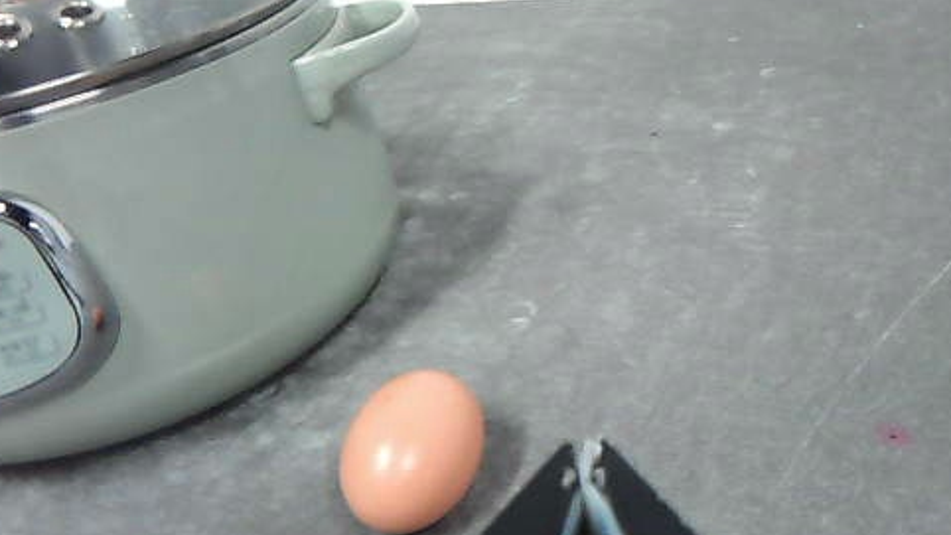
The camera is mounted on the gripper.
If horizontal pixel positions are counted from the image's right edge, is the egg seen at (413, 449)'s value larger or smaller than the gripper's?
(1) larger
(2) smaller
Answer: (1) larger
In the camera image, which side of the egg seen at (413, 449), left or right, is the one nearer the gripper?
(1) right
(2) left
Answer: (1) right
